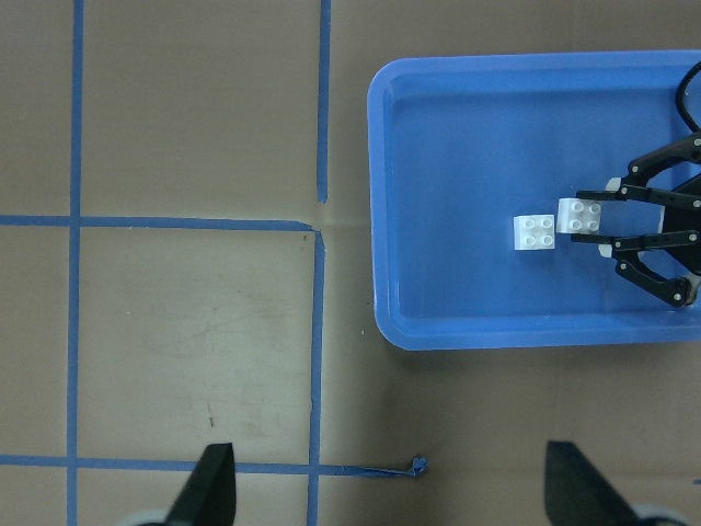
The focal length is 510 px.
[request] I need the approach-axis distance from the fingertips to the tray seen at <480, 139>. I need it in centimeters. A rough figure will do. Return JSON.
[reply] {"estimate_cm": 35}
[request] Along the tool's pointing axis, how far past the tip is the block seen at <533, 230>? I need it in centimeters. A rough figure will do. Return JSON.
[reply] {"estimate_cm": 32}
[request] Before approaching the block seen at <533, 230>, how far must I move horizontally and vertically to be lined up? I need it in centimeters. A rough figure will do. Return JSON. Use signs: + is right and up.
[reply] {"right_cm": 15, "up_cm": 5}
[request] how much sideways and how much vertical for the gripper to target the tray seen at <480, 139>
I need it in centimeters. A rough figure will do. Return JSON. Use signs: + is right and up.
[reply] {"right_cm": 11, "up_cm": 14}
